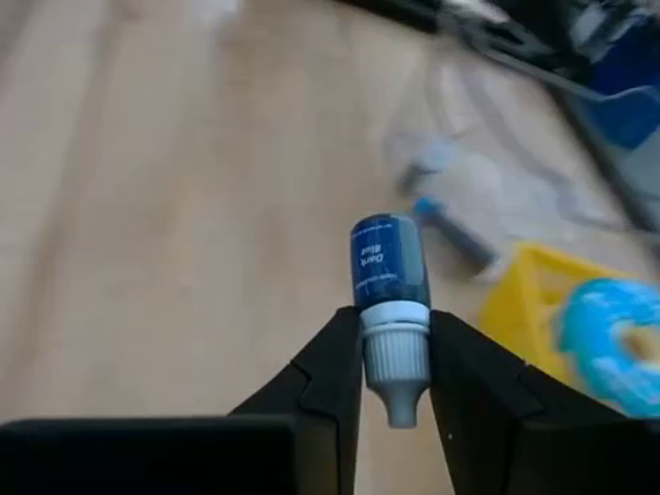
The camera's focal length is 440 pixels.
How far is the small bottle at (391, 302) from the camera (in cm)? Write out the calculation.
Real size ~ 4.9 cm
Endpoints: (384, 215), (403, 426)
Size in the image = sqrt((403 - 384)**2 + (426 - 215)**2) = 212 px
Distance from the camera = focal length * real size / size in the image = 440 * 4.9 / 212 = 10.2 cm
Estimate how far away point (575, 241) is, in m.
0.398
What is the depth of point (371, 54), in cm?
44.4
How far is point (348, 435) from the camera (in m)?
0.068
